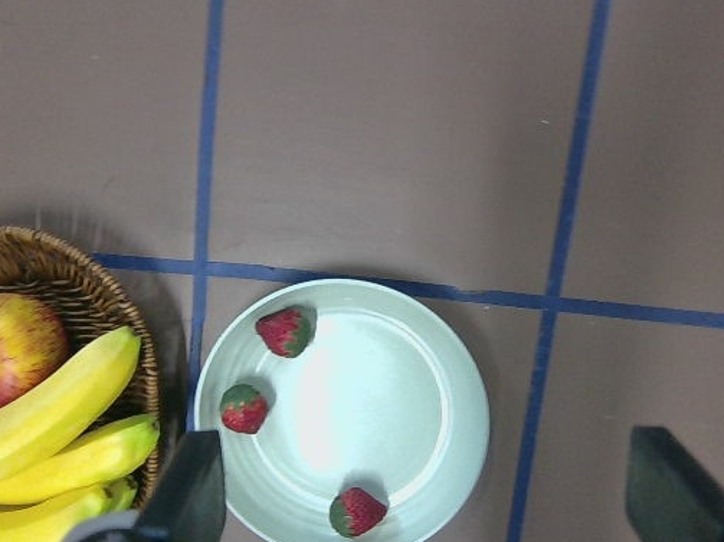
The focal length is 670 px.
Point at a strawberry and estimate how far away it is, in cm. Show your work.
Location: (356, 512)
Edges: (337, 530), (371, 496)
Size in pixels = √((371 − 337)² + (530 − 496)²) = 48 px
True size ≈ 3.3 cm
Depth = focal length × true size / size in pixels = 670 × 3.3 / 48 = 46.1 cm
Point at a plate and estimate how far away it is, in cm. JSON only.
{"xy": [379, 411], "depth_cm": 46.1}
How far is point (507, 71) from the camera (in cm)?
41.9
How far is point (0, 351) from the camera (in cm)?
40.8
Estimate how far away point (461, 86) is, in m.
0.424
